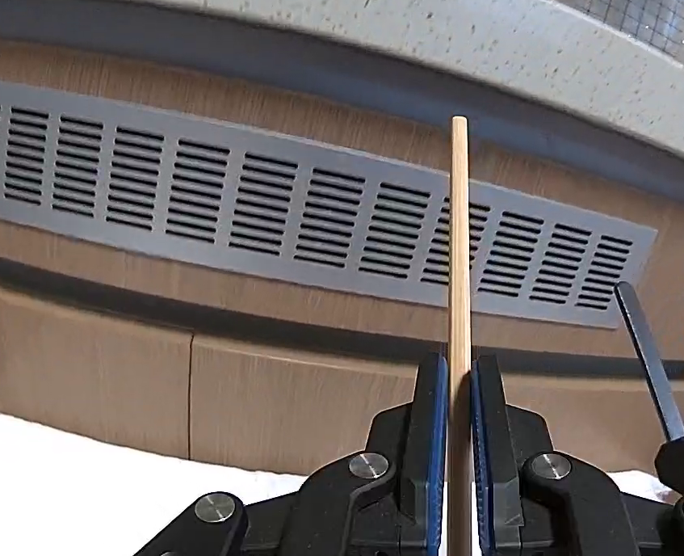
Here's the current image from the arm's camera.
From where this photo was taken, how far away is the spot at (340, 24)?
20.8 cm
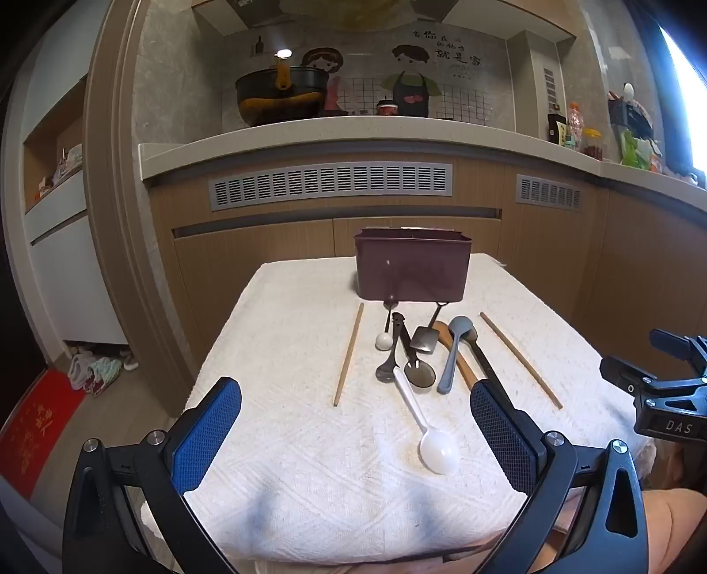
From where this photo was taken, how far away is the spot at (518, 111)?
88.7 cm
